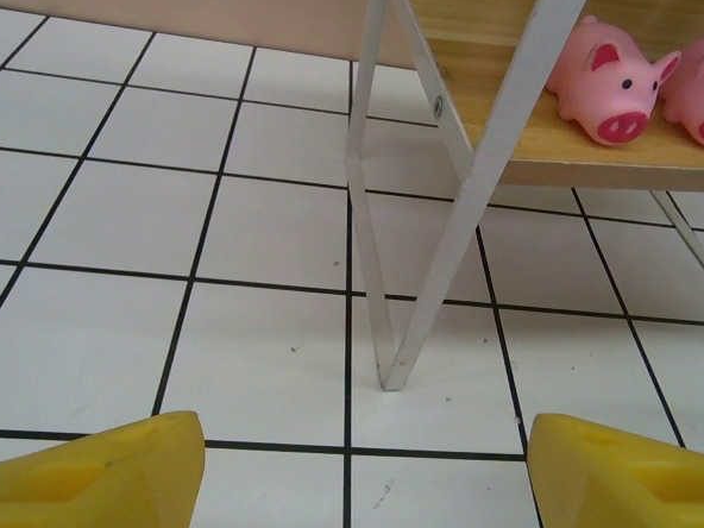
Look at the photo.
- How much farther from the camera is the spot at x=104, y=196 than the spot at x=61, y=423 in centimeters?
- Around 9.6 cm.
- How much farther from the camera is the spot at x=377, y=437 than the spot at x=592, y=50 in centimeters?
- Around 9.4 cm.
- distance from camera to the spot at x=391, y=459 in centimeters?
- Around 24.4 cm.
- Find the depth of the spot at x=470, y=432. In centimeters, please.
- Around 25.9 cm.
